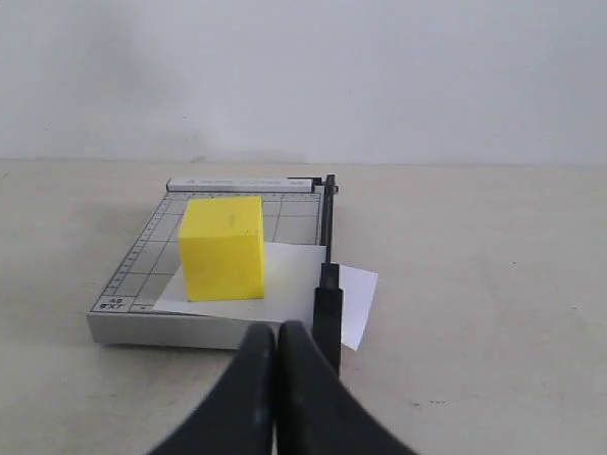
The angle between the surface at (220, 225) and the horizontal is 1 degree.
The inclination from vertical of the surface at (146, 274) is 89 degrees.
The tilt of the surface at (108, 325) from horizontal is 89 degrees.
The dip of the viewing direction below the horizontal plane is 32 degrees.
